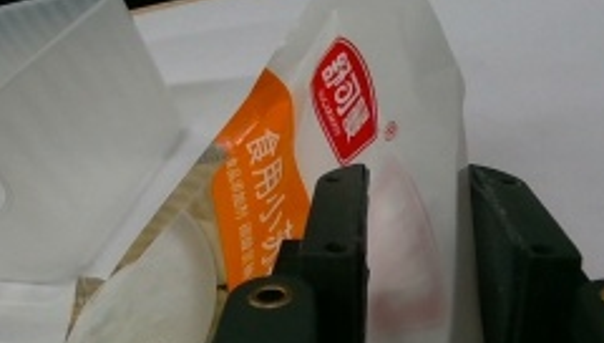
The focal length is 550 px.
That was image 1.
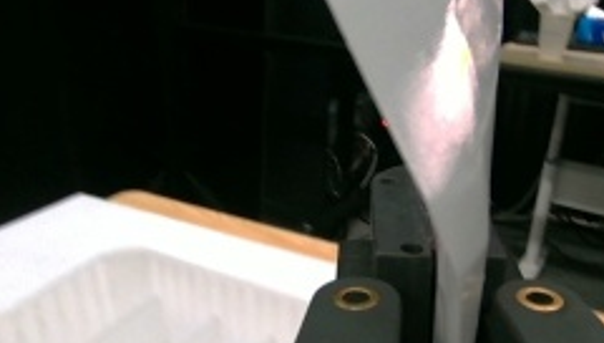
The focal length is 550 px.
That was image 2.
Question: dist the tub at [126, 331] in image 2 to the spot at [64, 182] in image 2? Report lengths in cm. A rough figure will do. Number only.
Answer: 116

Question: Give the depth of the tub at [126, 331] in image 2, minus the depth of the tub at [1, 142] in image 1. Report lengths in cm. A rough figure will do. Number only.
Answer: 14

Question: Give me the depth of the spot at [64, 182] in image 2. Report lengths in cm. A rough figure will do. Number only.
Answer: 145

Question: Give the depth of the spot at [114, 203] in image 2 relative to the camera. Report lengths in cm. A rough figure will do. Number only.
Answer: 69

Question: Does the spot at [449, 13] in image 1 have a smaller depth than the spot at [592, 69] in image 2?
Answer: yes

